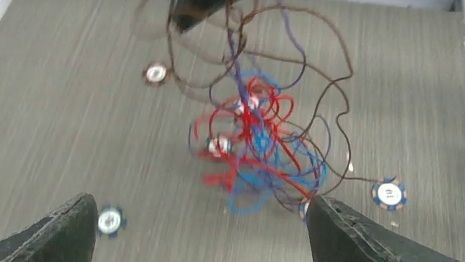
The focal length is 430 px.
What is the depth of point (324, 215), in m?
0.129
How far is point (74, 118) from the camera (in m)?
0.587
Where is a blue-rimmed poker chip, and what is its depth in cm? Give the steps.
Location: (389, 194)
Endpoints: (384, 179), (394, 210)
Apparent span = √((394 − 384)² + (210 − 179)²) = 33 px
True span ≈ 3.7 cm
Depth = focal length × true span / apparent span = 430 × 3.7 / 33 = 48.2 cm
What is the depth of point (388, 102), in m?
0.574
